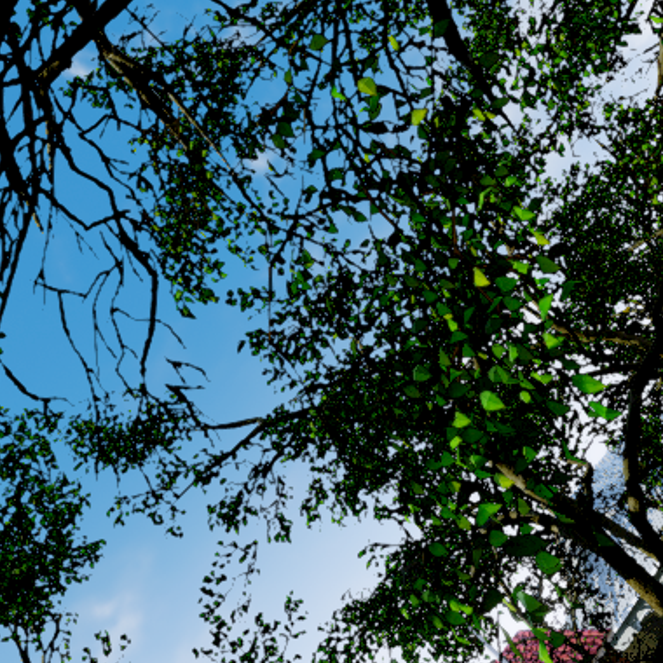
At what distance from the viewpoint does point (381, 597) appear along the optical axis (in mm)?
11977

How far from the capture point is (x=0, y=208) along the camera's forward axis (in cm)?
219

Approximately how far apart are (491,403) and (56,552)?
1485 centimetres

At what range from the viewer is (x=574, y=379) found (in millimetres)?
2759

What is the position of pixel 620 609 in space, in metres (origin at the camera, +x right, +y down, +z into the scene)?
(18.49, 17.41, 41.67)

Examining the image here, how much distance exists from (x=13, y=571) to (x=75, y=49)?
1285cm

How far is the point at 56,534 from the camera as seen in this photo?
1380cm

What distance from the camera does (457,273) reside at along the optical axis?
3.64 metres

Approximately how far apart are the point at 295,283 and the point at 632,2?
7.56 meters

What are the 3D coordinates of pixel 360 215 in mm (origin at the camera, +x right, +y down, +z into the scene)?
(207, -927, 4234)

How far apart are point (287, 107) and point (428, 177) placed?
0.93m

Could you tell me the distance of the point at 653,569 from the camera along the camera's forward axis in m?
38.0

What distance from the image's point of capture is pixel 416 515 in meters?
4.33

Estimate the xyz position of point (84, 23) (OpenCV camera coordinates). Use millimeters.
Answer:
(-1227, -1532, 2463)

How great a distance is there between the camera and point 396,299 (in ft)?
24.2

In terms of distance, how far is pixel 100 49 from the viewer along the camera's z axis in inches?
100
